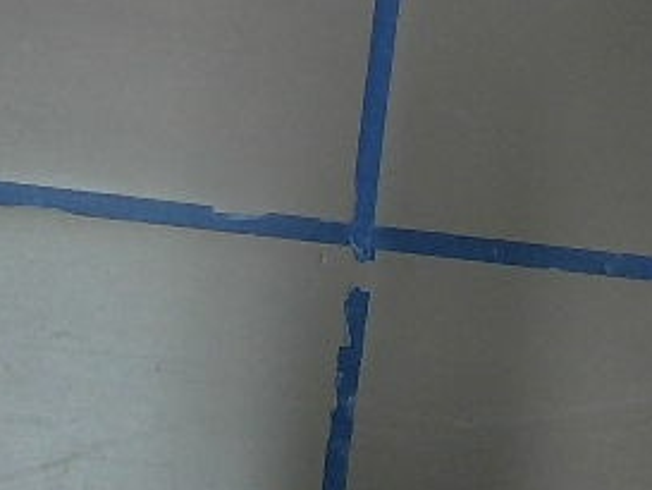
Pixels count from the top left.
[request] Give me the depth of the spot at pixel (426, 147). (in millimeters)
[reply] Around 460mm.
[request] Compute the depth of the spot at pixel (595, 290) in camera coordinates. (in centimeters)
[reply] Around 46.9cm.
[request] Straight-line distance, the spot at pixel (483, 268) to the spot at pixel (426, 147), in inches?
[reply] Around 2.2in.
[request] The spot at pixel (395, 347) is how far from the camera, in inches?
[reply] Around 18.3in.
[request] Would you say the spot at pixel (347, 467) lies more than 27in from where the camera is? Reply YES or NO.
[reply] NO.
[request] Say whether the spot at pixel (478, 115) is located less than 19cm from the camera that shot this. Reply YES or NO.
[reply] NO.
